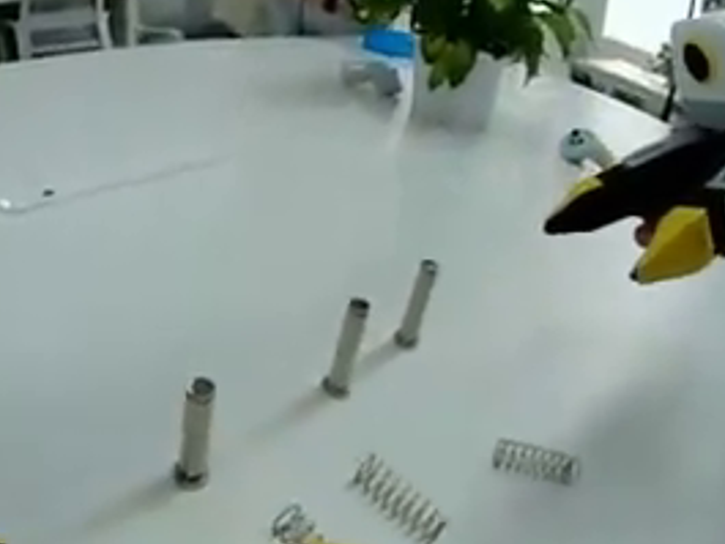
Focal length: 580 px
Question: Tell me whether the pins located at x=195, y=433 is closer to the camera than pixel x=64, y=75.
Answer: Yes

Question: What's the depth of pixel x=318, y=498 in this frame? In cm, please.
Answer: 25.8

Question: Would you say pixel x=113, y=4 or pixel x=124, y=214 is farther from the camera?
Answer: pixel x=113, y=4

